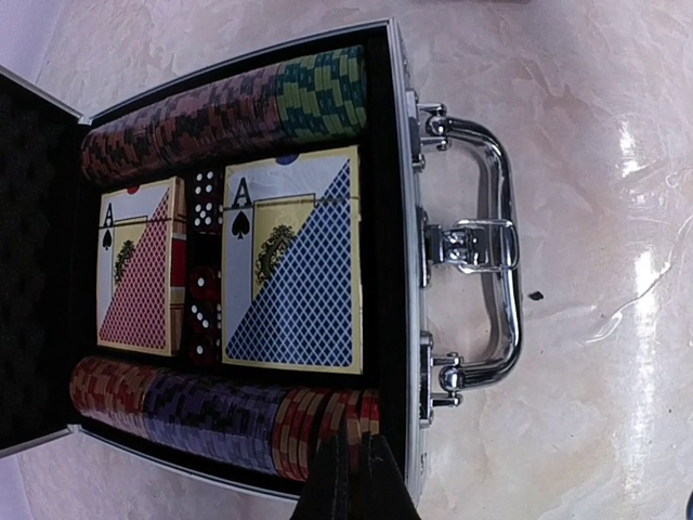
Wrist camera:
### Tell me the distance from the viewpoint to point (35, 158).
It's 17.4 centimetres away.

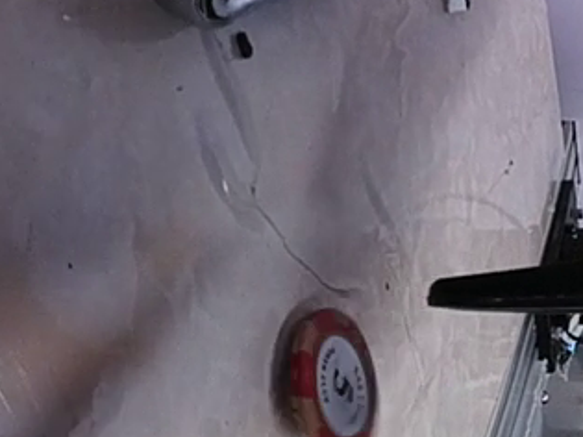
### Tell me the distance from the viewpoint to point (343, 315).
It's 17.1 centimetres away.

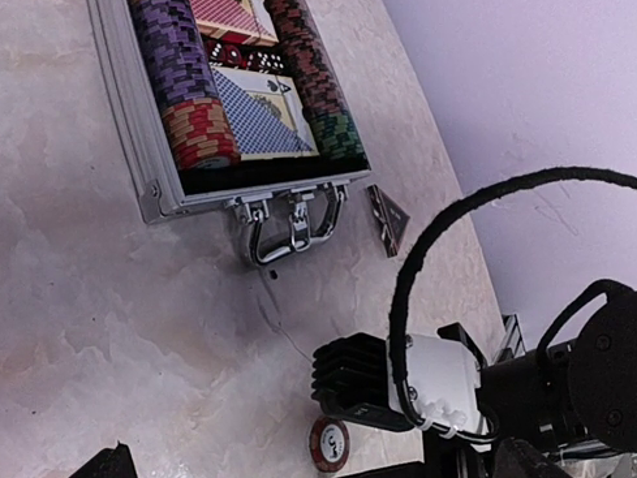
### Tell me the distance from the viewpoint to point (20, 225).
It's 16.8 centimetres away.

